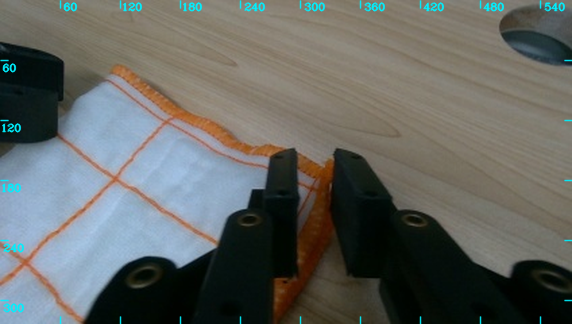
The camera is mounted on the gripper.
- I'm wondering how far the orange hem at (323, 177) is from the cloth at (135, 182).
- approx. 8.8 cm
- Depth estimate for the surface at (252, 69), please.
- approx. 16.6 cm
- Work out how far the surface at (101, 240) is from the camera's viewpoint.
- approx. 10.5 cm
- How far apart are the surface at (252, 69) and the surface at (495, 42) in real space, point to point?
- approx. 13.5 cm
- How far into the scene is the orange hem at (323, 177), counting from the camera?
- approx. 10.8 cm
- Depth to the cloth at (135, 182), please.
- approx. 13.5 cm
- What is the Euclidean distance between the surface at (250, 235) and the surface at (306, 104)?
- approx. 9.9 cm
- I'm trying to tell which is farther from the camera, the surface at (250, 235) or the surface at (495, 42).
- the surface at (495, 42)
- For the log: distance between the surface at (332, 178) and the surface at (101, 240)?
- approx. 8.5 cm
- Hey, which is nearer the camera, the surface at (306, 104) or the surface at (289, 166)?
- the surface at (289, 166)
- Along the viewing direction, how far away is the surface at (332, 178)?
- approx. 9.8 cm
